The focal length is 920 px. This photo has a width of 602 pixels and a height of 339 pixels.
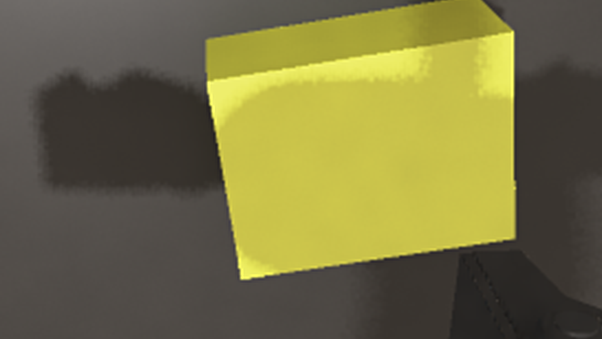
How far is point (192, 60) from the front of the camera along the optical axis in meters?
0.228

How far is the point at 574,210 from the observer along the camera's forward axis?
25.7cm

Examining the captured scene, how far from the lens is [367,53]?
0.660ft

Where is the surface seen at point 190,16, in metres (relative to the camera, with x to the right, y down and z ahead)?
(-0.027, -0.037, 0.224)

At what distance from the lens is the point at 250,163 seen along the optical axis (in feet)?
0.682

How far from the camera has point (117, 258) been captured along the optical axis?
0.250 m

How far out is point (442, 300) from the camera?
0.871 ft

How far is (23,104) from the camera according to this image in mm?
228

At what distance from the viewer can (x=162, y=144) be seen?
23.7cm

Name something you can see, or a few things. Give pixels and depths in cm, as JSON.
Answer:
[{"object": "block", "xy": [367, 135], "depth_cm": 20.8}]
